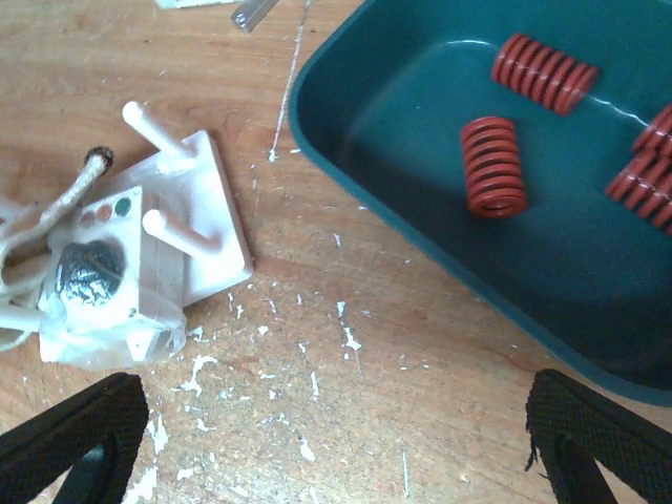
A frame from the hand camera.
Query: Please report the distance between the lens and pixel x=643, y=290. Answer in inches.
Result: The depth is 8.1 in.
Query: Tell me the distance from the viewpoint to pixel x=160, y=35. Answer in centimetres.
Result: It's roughly 37.4 cm from the lens.
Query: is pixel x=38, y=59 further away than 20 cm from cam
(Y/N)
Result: Y.
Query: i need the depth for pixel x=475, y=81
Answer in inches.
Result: The camera is 10.5 in from pixel x=475, y=81.
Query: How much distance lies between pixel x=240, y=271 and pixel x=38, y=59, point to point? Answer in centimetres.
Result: They're about 35.5 cm apart.
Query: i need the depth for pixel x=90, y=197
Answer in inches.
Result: Around 11.6 in.
